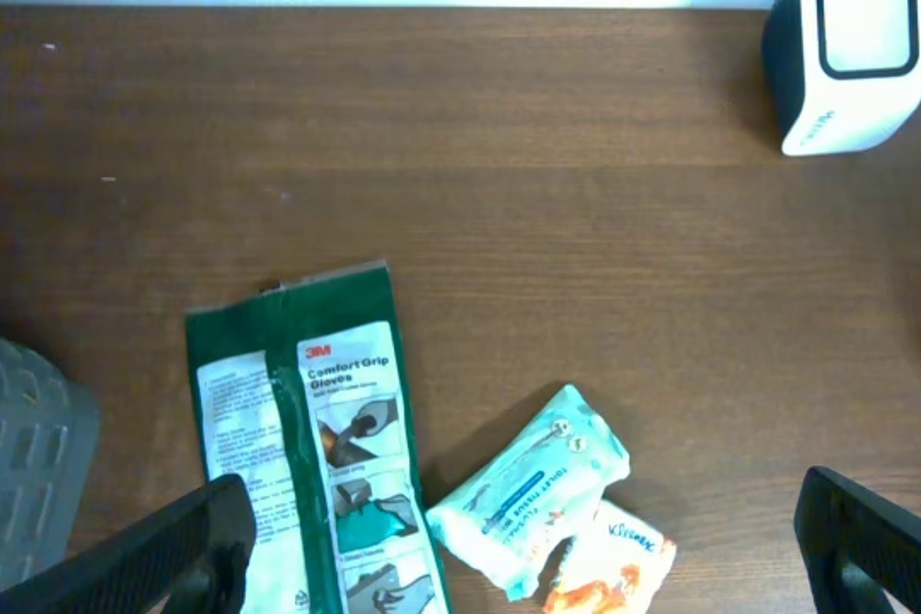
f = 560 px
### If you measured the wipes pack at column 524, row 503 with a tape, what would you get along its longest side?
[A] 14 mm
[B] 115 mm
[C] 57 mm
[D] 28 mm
B

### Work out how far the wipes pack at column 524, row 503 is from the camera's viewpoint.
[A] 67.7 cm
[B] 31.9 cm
B

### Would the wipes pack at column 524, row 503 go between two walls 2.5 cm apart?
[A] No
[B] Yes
A

